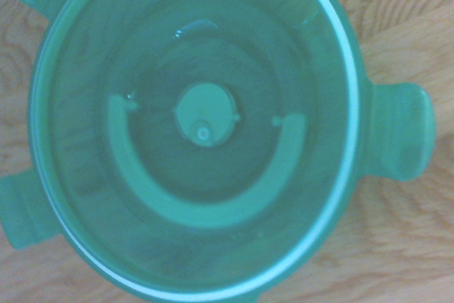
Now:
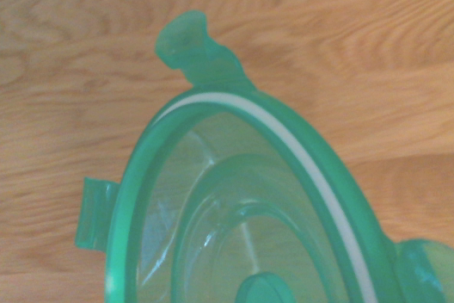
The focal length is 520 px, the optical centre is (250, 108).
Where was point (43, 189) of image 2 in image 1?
[5, 288]
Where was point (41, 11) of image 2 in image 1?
out of view
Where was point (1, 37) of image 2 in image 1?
out of view
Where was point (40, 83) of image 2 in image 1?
out of view
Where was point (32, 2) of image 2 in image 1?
out of view
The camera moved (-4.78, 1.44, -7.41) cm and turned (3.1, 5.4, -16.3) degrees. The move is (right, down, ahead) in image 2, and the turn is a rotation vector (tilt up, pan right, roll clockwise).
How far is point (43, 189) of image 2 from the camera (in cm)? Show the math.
Match in image 1: (5, 288)
Lens distortion: small
Corrected for the turn = (5, 288) rotated by (-3.1, -5.4, 16.3) degrees = (-111, 241)
Disparity in x = -111 - 43 = -154 px
Pixels from centre = -111 - 250 = -361 px
Depth = (focal length · move right - pixels from centre · move ahead) / disparity = (520 · (-4.78) - (-361) · (-7.41)) / (-154) = (-2485.6 - 2675.01) / (-154) = -5160.61 / (-154) = 33.5 cm
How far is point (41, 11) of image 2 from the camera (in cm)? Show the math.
Match in image 1: out of view, so can't triangulate
Depth ≈ 37.0 cm
